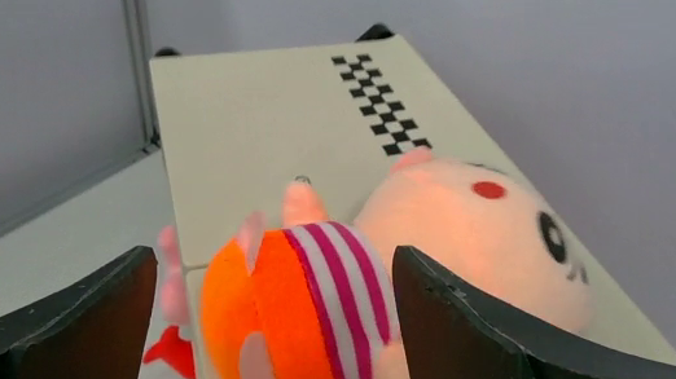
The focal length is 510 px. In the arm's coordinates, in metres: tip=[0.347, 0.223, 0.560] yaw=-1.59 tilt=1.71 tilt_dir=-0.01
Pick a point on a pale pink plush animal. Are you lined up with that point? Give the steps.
Pale pink plush animal: at (481, 223)
Where the gripper would land, going straight down: (261, 346)
Gap right in the image: about 0.082 m
Gap up in the image: about 0.041 m
Image right, in the arm's axes = (cos(yaw), sin(yaw)) = (cos(-1.59), sin(-1.59)) = (-0.019, -1.000)
Image up, in the arm's axes = (-sin(yaw), cos(yaw)) = (1.000, -0.019)
Move = gap right * image right + gap up * image up = 0.082 * (-0.019, -1.000) + 0.041 * (1.000, -0.019) = (0.039, -0.083) m
New position = tip + move = (0.347, 0.223) + (0.039, -0.083) = (0.386, 0.140) m
Distance to move = sqrt(0.039^2 + (-0.083)^2) = 0.092 m
Lined up (within 0.02 m)? 0.092 >= 0.02, so no
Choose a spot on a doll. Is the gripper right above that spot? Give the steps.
Doll: at (299, 318)
Where the gripper would land, going straight down: (261, 346)
Gap right in the image: about 0.013 m
Gap up in the image: about 0.007 m
Image right, in the arm's axes = (cos(yaw), sin(yaw)) = (cos(-1.59), sin(-1.59)) = (-0.019, -1.000)
Image up, in the arm's axes = (-sin(yaw), cos(yaw)) = (1.000, -0.019)
Move = gap right * image right + gap up * image up = 0.013 * (-0.019, -1.000) + 0.007 * (1.000, -0.019) = (0.007, -0.013) m
New position = tip + move = (0.347, 0.223) + (0.007, -0.013) = (0.354, 0.210) m
Distance to move = sqrt(0.007^2 + (-0.013)^2) = 0.015 m
Lined up (within 0.02 m)? 0.015 < 0.02, so yes
